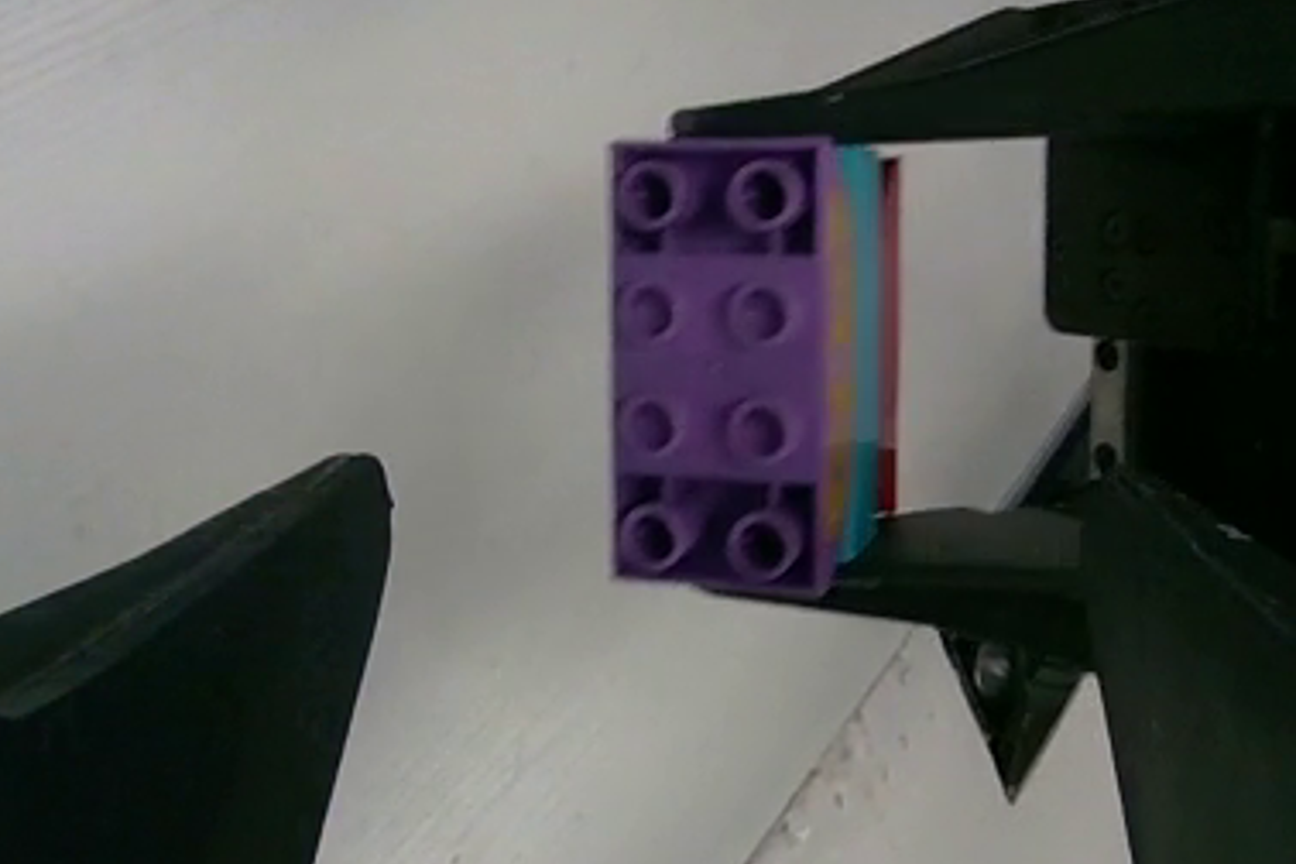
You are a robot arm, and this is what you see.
Operator: I want to know how far the purple brick at (732, 444) is from the camera. I need it in cm.
Robot: 18.1
Operator: Longest visible extent of the purple brick at (732, 444) in cm?
Robot: 6.1
Operator: Let's figure out how wide the purple brick at (732, 444) is. I need it in cm.
Robot: 3.0
